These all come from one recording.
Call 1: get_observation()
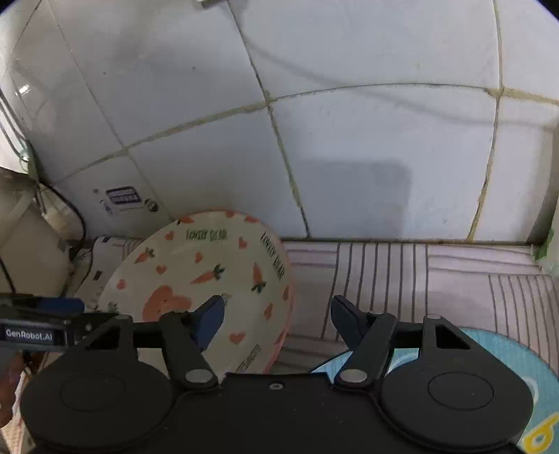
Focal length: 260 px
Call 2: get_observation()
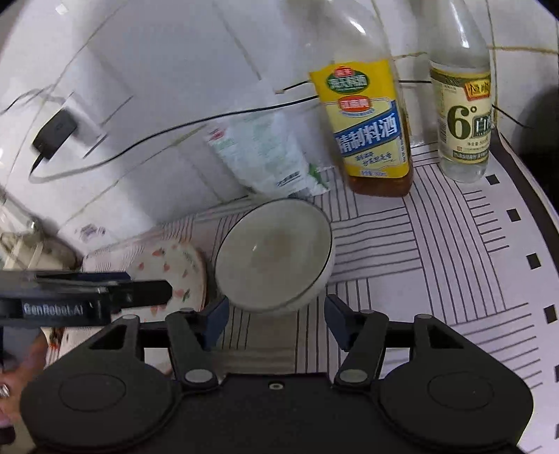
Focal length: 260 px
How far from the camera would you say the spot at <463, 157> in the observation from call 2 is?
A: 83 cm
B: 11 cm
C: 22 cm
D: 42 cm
C
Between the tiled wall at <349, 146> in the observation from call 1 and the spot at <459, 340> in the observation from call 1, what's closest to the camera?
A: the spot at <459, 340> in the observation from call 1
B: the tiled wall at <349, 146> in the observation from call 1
A
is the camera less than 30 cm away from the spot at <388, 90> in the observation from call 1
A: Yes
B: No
A
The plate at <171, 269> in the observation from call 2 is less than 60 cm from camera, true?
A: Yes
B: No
A
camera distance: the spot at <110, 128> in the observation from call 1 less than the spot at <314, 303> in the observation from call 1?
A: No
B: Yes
A
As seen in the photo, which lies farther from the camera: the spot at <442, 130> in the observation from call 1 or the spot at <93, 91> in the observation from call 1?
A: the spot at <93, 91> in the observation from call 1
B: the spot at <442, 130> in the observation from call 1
A
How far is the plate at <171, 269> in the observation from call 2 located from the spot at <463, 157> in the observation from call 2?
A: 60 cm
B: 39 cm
B
